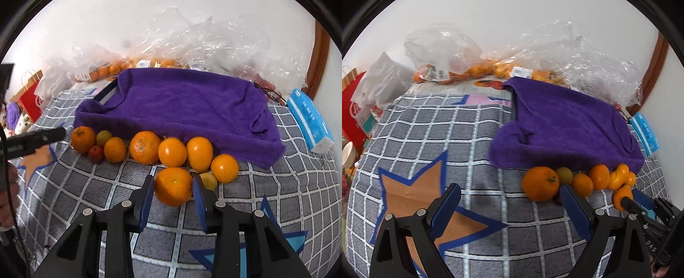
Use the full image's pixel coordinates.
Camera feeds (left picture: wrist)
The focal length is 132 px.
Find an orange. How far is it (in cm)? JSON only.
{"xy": [172, 186], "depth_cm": 11.5}
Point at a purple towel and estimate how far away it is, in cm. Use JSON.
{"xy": [181, 102], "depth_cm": 24.2}
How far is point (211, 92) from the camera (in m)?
0.266
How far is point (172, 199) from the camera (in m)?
0.114
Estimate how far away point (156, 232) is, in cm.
11.3
